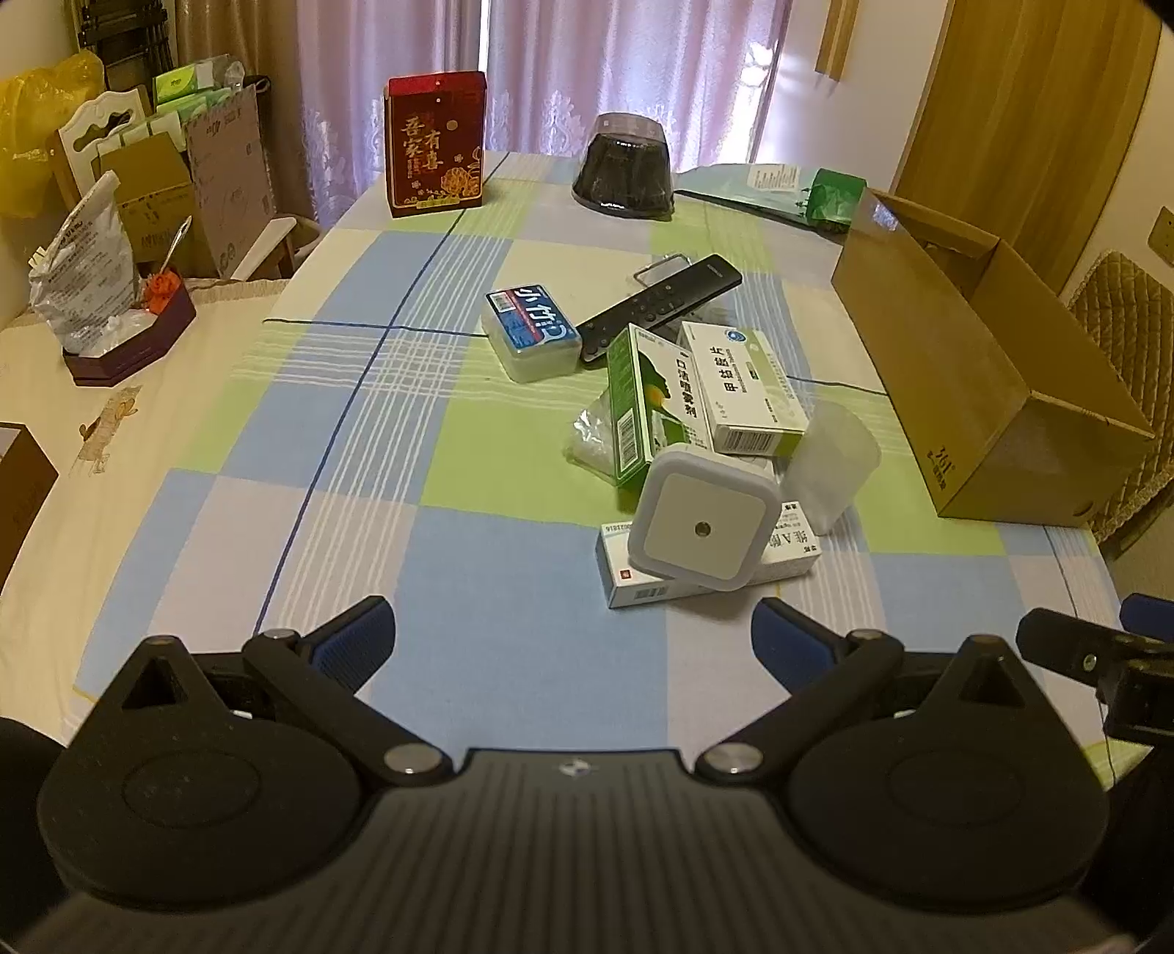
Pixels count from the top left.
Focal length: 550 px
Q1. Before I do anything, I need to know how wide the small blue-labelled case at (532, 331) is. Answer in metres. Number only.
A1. 0.058

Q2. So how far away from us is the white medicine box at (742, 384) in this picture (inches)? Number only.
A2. 14.1

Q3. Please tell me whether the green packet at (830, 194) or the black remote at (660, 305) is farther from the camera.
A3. green packet

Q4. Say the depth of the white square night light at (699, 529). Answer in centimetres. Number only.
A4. 25.0

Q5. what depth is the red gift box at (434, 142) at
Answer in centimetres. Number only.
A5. 49.4

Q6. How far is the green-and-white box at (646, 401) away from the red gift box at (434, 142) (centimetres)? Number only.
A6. 40.1

